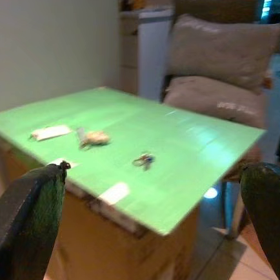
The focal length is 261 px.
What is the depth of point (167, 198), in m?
0.44
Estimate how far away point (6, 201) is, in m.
0.07
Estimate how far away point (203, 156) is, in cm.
54.9
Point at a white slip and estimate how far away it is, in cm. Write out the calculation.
Position in the image: (51, 133)
Opposite edges: (31, 136), (68, 127)
Size in pixels = √((68 - 31)² + (136 - 127)²) = 38 px
Physical size ≈ 9.5 cm
Depth = focal length × physical size / size in pixels = 261 × 9.5 / 38 = 65.2 cm
